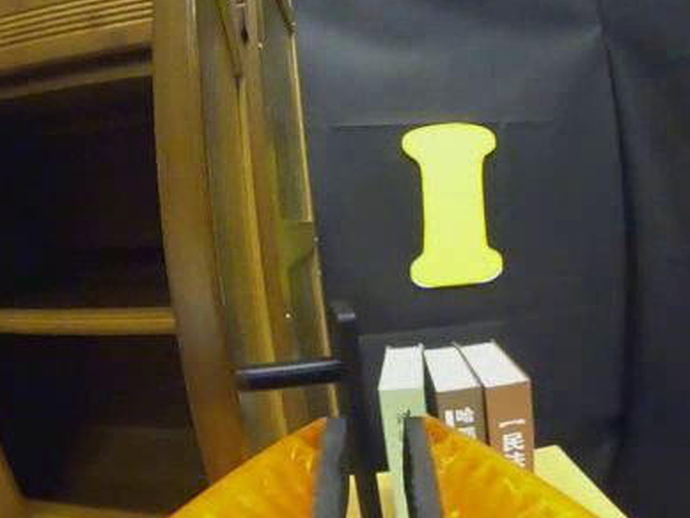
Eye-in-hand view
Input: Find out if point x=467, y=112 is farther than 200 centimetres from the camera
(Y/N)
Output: N
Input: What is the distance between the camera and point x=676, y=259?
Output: 89.8 centimetres
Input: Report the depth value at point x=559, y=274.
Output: 102.3 centimetres
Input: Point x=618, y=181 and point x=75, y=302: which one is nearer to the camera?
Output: Point x=75, y=302
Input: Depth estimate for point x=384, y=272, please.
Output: 101.3 centimetres
